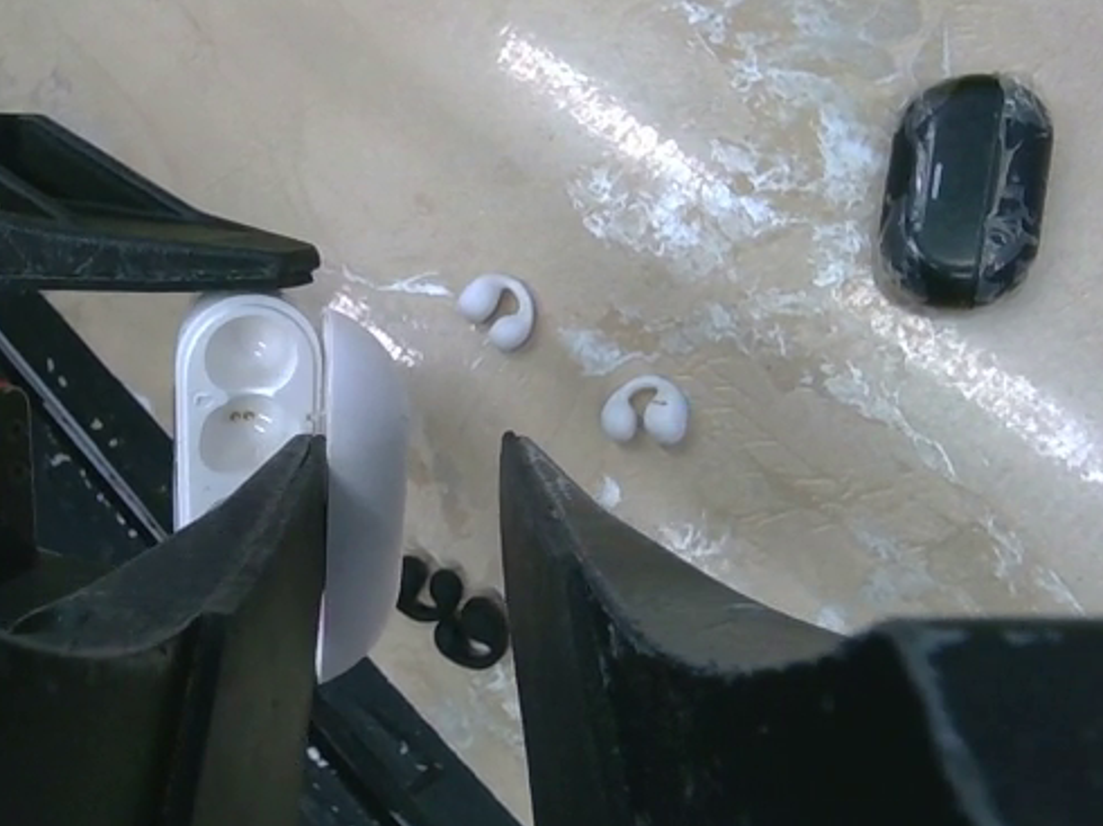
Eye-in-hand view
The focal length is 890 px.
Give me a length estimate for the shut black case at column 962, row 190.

6.5 centimetres

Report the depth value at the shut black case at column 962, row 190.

24.1 centimetres

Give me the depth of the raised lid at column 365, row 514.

13.9 centimetres

